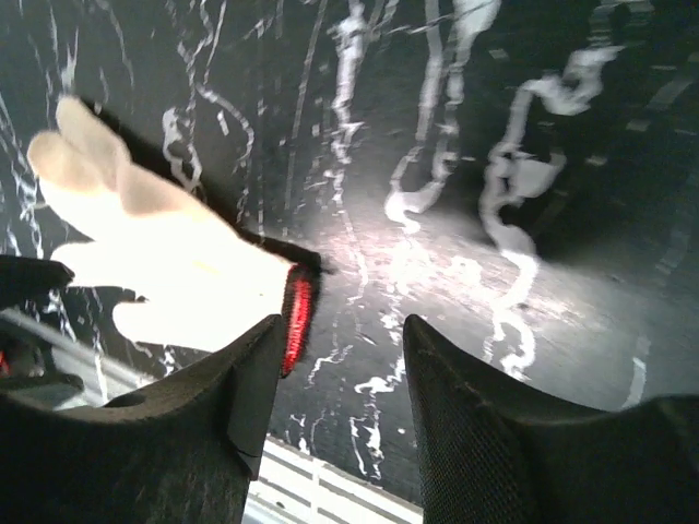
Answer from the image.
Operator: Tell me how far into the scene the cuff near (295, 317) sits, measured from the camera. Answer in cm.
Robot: 22.3 cm
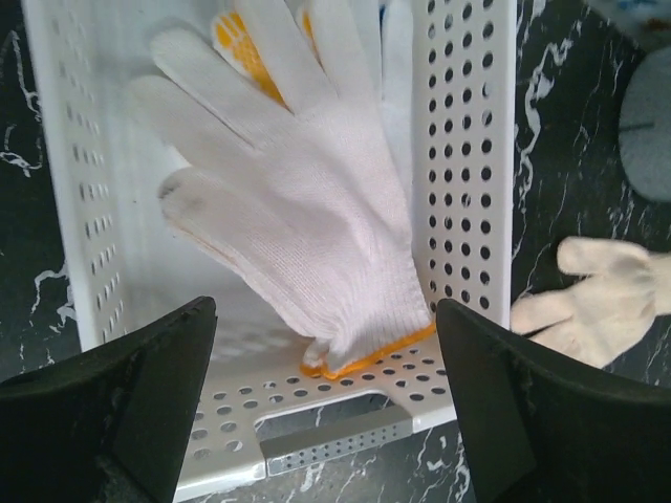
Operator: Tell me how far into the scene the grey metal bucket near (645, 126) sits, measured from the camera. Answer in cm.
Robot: 33.6 cm
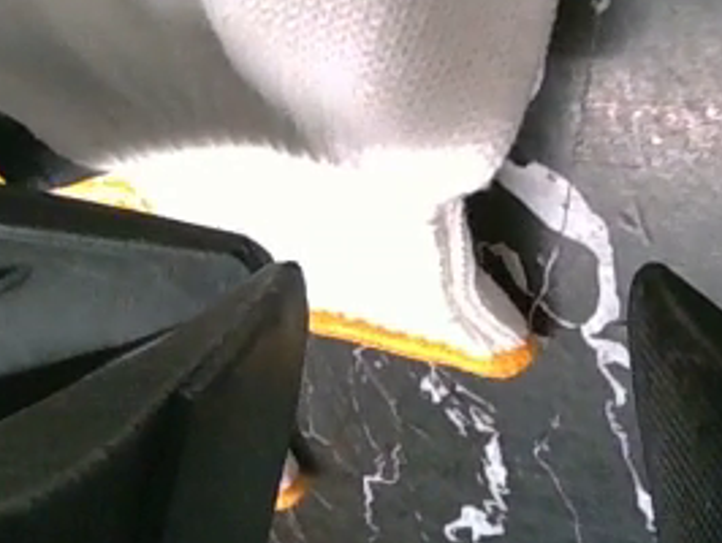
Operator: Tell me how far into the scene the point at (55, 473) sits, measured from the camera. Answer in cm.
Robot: 7.9 cm
